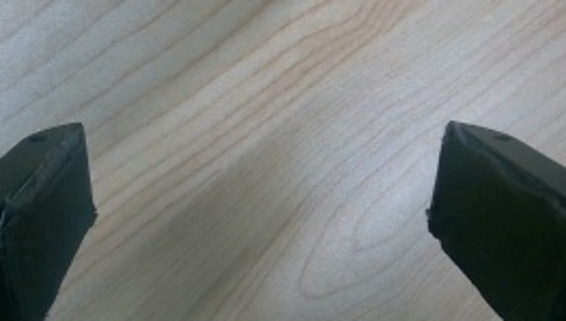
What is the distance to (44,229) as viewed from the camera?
0.253 feet

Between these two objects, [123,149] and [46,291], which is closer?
[46,291]

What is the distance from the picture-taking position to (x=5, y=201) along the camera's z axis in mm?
68

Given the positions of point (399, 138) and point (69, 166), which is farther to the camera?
point (399, 138)

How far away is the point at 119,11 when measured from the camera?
0.13m

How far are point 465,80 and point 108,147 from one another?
0.11 metres

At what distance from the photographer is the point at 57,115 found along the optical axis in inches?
4.95

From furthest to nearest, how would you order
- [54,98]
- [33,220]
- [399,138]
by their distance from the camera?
[399,138]
[54,98]
[33,220]

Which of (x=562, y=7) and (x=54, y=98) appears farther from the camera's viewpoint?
(x=562, y=7)

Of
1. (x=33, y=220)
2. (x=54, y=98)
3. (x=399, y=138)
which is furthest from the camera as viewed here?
(x=399, y=138)

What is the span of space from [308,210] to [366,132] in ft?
0.10

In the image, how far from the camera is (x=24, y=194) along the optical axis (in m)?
0.07

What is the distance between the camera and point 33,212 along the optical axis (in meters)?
0.07

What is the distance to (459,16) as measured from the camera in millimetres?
157

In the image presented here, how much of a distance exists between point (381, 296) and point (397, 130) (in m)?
0.05

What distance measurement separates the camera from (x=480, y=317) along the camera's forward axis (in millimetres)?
153

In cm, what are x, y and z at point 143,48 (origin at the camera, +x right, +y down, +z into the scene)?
(-4.1, -3.3, 13.3)

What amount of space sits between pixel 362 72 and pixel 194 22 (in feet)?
0.18

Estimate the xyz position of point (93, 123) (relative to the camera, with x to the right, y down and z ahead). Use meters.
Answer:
(-0.054, -0.010, 0.128)

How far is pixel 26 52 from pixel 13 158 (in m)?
0.06

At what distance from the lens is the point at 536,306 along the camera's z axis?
0.262 ft

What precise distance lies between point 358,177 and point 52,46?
9.8 centimetres

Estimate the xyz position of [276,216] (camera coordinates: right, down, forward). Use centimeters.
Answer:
(-0.2, 1.7, 13.9)
